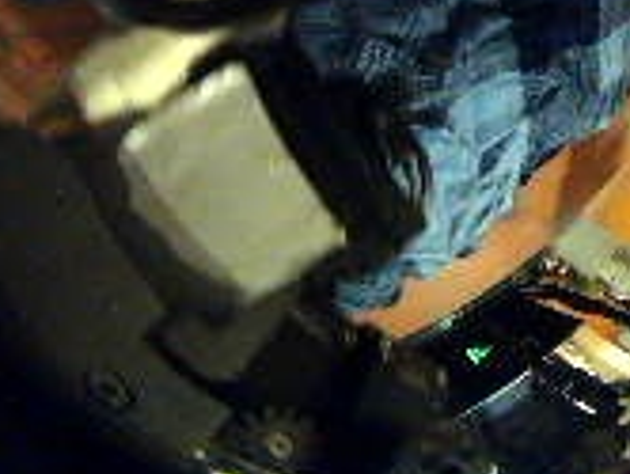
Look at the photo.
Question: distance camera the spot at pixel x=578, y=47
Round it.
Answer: Roughly 0.09 meters from the viewpoint.

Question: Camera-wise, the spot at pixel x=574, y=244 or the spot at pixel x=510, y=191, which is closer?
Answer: the spot at pixel x=510, y=191

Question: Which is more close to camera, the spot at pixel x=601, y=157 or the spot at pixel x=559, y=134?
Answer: The spot at pixel x=559, y=134 is the nearer one.

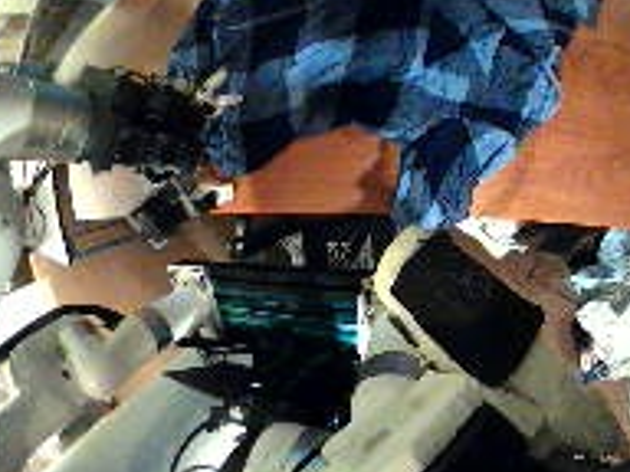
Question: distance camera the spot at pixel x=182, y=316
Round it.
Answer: Roughly 0.46 meters from the viewpoint.

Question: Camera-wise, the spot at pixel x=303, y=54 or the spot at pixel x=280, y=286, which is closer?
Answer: the spot at pixel x=303, y=54

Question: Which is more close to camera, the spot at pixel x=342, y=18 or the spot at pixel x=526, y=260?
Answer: The spot at pixel x=342, y=18 is the nearer one.

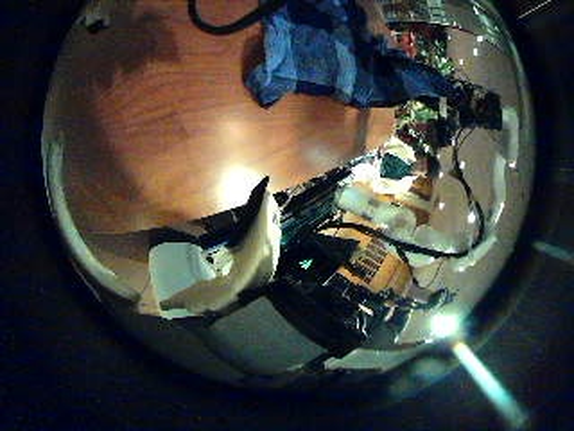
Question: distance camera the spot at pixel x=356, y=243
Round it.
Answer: Roughly 0.39 meters from the viewpoint.

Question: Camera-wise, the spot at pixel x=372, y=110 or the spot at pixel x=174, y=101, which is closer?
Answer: the spot at pixel x=174, y=101

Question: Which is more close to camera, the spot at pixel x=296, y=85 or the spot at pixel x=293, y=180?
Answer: The spot at pixel x=296, y=85 is the nearer one.

